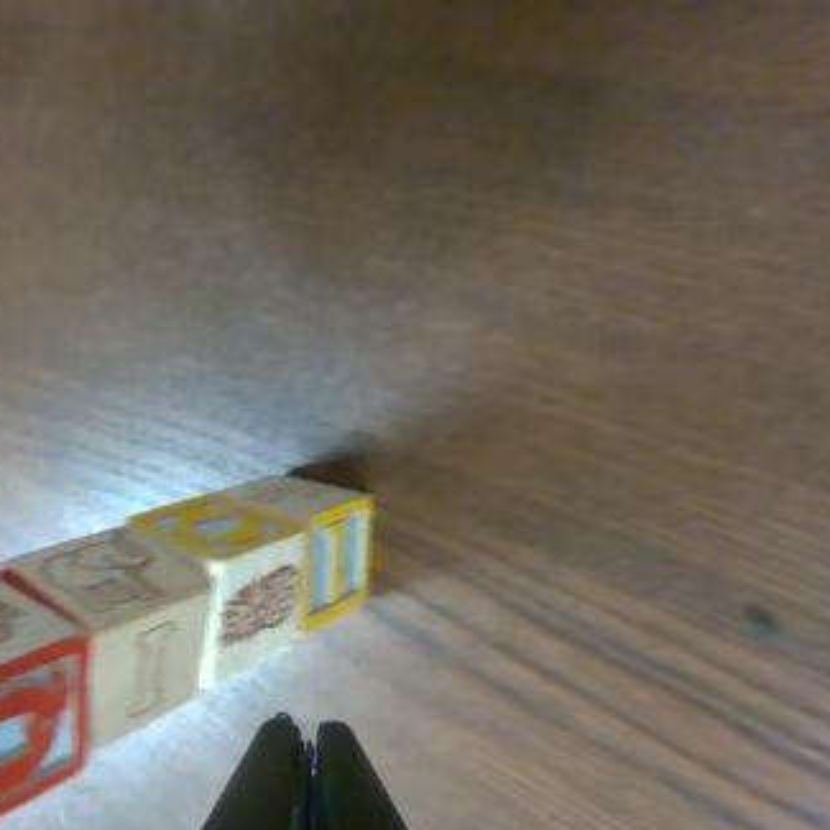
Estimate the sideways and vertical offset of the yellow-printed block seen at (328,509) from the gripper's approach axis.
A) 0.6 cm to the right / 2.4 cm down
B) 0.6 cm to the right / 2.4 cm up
A) 0.6 cm to the right / 2.4 cm down
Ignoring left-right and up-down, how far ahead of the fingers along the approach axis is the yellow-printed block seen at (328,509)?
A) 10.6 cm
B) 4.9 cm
A) 10.6 cm
